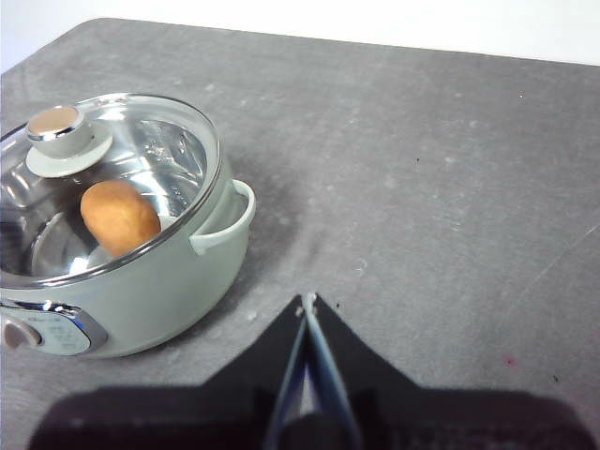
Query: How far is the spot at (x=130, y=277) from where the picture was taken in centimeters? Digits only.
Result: 31.7
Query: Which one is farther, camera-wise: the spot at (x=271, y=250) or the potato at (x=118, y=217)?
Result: spot at (x=271, y=250)
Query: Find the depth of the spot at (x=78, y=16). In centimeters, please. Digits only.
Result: 96.6
